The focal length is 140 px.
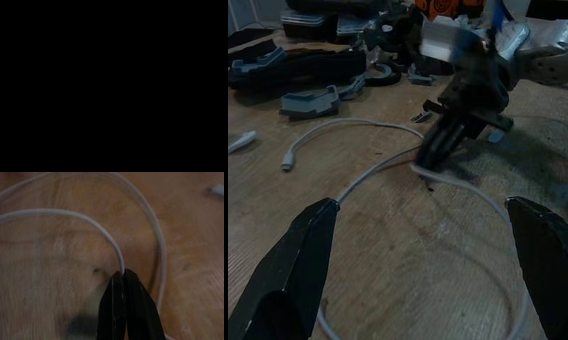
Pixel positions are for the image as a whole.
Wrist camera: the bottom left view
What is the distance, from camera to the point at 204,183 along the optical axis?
4.98 inches

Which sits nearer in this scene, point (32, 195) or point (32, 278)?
point (32, 278)

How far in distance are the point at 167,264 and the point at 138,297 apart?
0.148 feet

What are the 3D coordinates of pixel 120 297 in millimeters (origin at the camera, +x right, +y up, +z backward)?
(5, -22, -74)

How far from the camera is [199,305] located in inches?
3.72

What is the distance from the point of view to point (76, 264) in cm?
11.6

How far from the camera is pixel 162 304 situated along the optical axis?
10.0cm

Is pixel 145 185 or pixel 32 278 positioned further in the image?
pixel 145 185

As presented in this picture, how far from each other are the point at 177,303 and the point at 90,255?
0.243 ft

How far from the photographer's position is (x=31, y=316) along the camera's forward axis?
0.108 metres

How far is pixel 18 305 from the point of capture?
0.116m

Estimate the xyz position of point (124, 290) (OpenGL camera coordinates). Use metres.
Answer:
(0.008, -0.022, -0.088)

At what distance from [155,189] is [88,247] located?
8.3 cm

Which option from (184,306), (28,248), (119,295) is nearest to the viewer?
(119,295)

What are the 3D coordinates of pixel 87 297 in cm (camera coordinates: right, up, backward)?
(-1.9, -3.3, -10.8)

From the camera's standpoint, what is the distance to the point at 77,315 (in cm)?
10.5

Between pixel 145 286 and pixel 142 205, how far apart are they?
0.239ft

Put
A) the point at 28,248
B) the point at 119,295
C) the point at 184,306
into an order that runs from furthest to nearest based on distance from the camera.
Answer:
1. the point at 28,248
2. the point at 184,306
3. the point at 119,295

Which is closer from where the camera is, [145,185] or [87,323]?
[87,323]

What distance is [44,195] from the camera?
0.144 m

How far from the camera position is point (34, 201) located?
14.2 centimetres

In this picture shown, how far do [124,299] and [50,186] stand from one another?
140 millimetres

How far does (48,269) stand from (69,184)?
0.092m
